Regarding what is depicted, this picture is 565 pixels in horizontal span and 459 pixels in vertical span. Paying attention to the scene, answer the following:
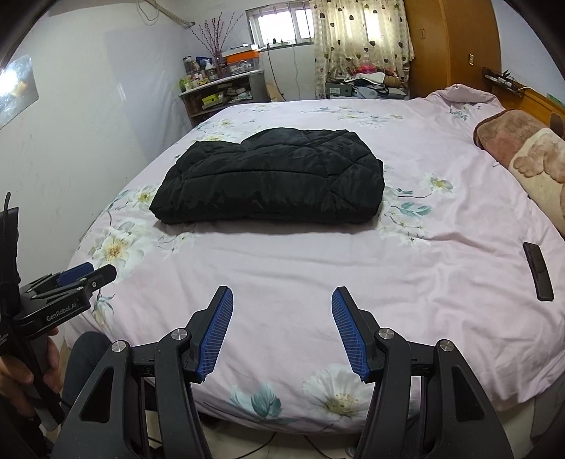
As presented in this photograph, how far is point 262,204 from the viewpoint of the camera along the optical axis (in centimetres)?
38.5

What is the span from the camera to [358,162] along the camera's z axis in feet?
1.330

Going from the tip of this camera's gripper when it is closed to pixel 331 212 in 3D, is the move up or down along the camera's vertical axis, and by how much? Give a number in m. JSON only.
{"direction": "up", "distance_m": 0.078}

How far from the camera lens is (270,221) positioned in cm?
40.7

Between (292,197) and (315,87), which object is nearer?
(292,197)

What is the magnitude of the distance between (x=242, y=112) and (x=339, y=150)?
0.883 meters

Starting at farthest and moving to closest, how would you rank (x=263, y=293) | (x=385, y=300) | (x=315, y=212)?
(x=315, y=212)
(x=263, y=293)
(x=385, y=300)

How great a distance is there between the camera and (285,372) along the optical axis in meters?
0.230

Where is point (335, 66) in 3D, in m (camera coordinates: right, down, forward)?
(0.499, -1.535, 1.463)

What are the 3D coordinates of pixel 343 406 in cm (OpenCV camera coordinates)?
(7.6, 20.4, 19.2)

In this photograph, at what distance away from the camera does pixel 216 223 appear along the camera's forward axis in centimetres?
42.7

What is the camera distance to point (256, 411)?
21.3 cm

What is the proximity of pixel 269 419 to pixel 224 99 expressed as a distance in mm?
2127

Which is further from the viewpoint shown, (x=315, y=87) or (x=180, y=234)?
(x=315, y=87)

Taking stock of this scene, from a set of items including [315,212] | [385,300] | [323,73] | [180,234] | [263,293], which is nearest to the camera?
[385,300]

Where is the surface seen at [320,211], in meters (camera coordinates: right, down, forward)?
(0.068, -0.043, 0.364)

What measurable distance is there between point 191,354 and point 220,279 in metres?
0.277

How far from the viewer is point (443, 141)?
1.832 feet

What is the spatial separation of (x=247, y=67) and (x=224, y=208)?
1.885 metres

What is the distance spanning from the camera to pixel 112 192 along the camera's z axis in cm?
108.9

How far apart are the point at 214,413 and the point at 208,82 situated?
2.202m

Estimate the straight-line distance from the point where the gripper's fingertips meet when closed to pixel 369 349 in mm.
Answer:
69

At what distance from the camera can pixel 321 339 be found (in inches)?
9.86

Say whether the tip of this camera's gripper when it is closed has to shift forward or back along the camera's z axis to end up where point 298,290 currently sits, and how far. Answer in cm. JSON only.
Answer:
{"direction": "forward", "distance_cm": 17.8}

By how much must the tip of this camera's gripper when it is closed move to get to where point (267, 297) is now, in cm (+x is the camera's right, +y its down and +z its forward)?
(-2.0, 5.1, 17.7)

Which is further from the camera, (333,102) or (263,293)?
(333,102)

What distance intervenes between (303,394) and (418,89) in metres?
2.128
